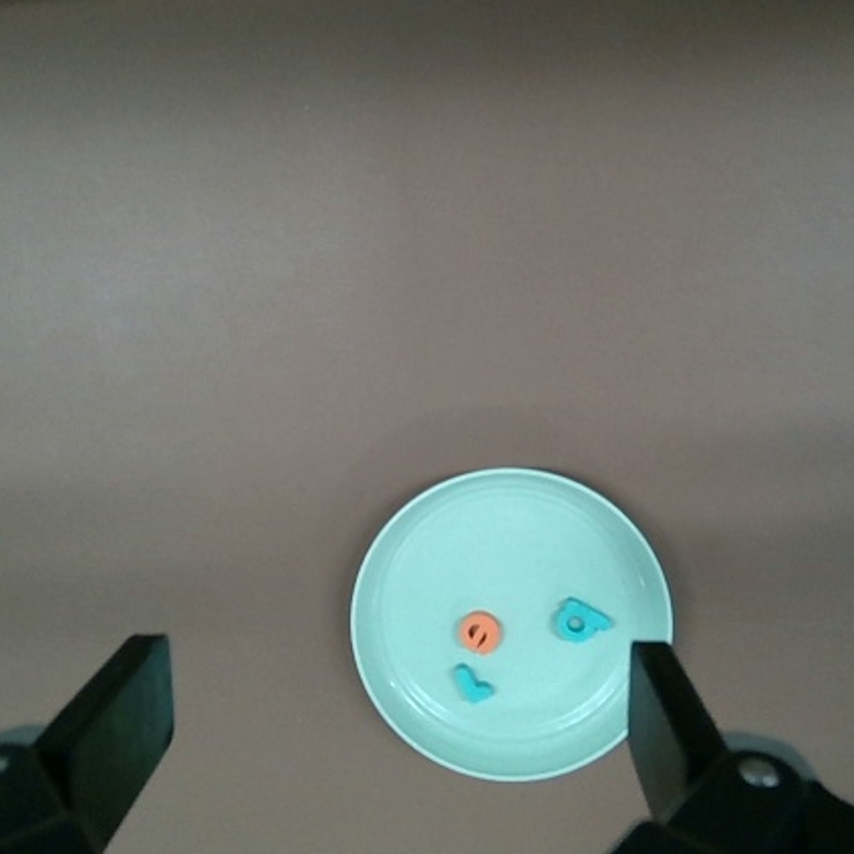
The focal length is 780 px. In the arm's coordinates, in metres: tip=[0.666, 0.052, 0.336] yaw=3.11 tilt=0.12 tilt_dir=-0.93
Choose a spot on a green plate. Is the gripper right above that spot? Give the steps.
Green plate: pixel (423, 585)
Going straight down, the gripper lands at: (475, 454)
Offset right in the picture ≈ -0.033 m
Offset up in the picture ≈ -0.083 m
Picture right, in the arm's axes = (cos(yaw), sin(yaw)) = (cos(3.11), sin(3.11)) = (-1.000, 0.032)
Picture up, in the arm's axes = (-sin(yaw), cos(yaw)) = (-0.032, -1.000)
Move = offset right × picture right + offset up × picture up = -0.033 × (-1.000, 0.032) + (-0.083) × (-0.032, -1.000) = (0.036, 0.082) m
Target = tip + move = (0.666, 0.052) + (0.036, 0.082) = (0.702, 0.134) m
Length of the move = √(0.036² + 0.082²) = 0.090 m
Lined up (within 0.02 m)? 0.090 ≥ 0.02, so no
